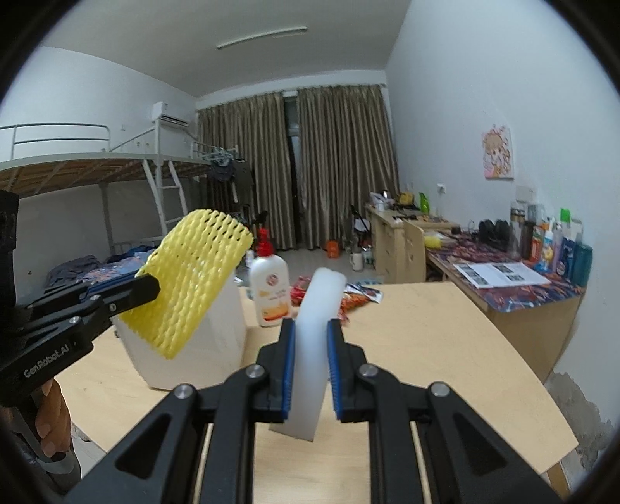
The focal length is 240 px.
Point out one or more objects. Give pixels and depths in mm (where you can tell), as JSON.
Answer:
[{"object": "white foam box", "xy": [217, 341], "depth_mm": 274}, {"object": "net", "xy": [193, 279]}]

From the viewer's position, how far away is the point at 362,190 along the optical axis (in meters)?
3.49

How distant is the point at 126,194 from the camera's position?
2232 mm

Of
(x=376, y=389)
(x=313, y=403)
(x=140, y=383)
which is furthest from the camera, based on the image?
(x=140, y=383)

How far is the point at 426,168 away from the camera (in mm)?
2106

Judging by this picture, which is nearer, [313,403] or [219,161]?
[313,403]

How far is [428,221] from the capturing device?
1.67m

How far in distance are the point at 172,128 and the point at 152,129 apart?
1738mm

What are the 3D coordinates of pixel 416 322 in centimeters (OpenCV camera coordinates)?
(21.9, 12.0, 44.7)

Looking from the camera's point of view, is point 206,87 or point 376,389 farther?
point 206,87

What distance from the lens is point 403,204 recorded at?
8.795ft

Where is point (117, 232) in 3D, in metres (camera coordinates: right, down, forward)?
(-2.306, -0.388, 2.129)

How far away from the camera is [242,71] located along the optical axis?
273.7cm

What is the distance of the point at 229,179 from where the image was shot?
3.10m

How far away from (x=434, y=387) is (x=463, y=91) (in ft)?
6.23

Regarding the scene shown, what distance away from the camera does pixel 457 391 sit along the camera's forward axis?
25.8cm

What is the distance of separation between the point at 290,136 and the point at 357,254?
2279 mm

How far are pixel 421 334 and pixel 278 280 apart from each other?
0.30m
